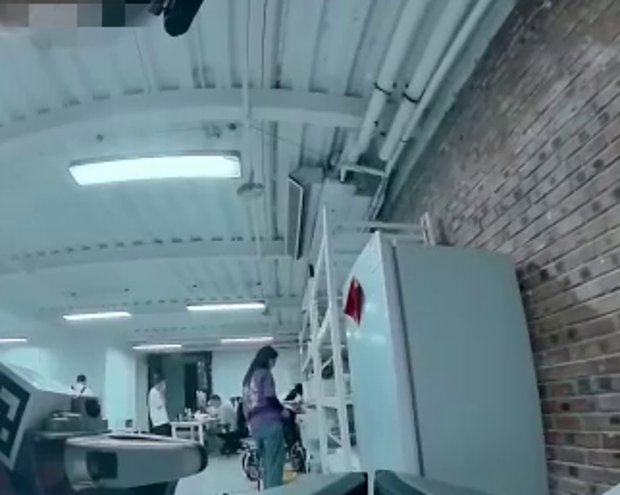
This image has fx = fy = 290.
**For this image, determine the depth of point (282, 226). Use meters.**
3.3 metres

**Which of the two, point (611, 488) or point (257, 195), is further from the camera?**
point (257, 195)

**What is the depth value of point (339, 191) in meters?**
2.4 metres

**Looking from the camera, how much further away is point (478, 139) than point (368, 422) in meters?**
0.5 metres

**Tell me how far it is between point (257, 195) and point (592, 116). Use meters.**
2.0 metres

